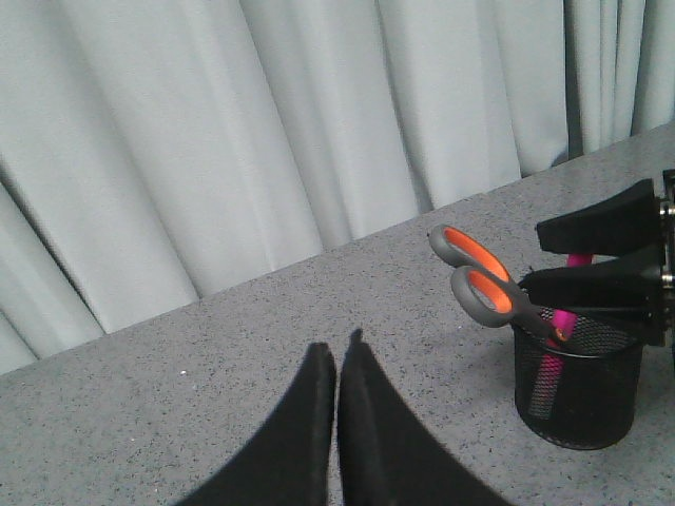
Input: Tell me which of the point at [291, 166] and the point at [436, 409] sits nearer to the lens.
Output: The point at [436, 409].
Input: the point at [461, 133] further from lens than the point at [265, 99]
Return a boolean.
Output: True
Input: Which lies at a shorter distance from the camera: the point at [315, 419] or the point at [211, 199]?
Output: The point at [315, 419].
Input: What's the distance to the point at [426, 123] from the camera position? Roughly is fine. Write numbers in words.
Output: Twenty-four inches.
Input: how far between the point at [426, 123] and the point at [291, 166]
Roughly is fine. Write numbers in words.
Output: Seven inches.
